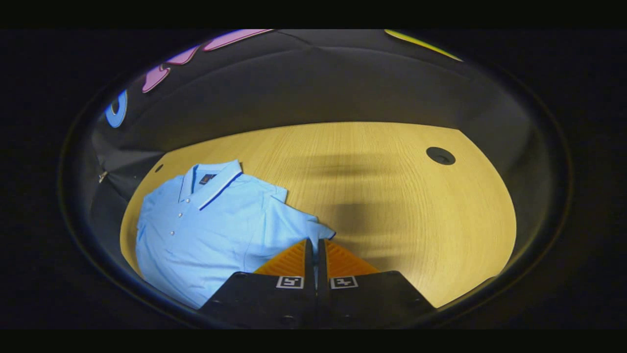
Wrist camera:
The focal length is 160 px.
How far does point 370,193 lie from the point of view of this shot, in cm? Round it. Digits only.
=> 21
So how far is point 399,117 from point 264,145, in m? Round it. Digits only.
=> 0.34
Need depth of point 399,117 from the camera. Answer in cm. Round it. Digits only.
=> 32
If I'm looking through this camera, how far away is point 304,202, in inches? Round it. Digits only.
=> 8
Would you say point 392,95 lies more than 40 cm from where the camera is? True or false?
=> false
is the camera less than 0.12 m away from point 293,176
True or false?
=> false
